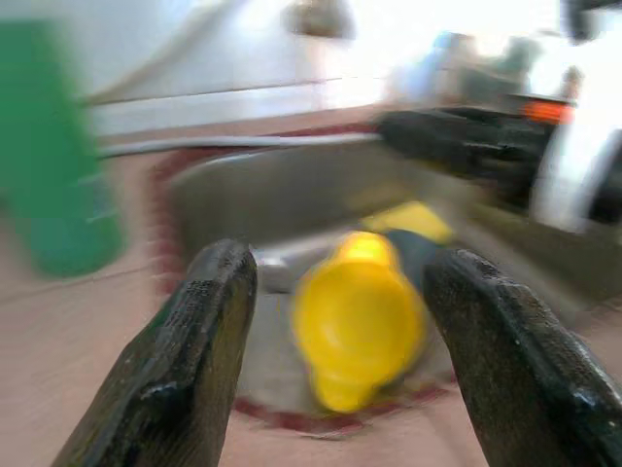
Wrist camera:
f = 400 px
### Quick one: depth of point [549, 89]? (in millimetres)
534 millimetres

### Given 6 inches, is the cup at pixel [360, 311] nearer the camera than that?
nope

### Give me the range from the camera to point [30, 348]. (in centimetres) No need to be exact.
19 centimetres

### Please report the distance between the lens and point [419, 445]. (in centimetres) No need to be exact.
15 centimetres

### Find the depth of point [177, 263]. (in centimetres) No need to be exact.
26 centimetres

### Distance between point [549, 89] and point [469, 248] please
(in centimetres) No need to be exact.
25 centimetres

